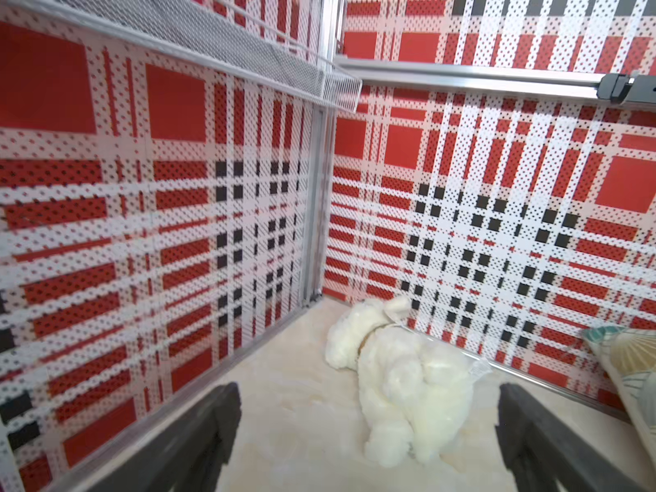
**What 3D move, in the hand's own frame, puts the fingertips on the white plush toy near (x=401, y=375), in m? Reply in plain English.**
Using the gripper's own axes, the move from the fingertips to the white plush toy near (x=401, y=375) is 0.040m right, 0.169m down and 0.147m forward.

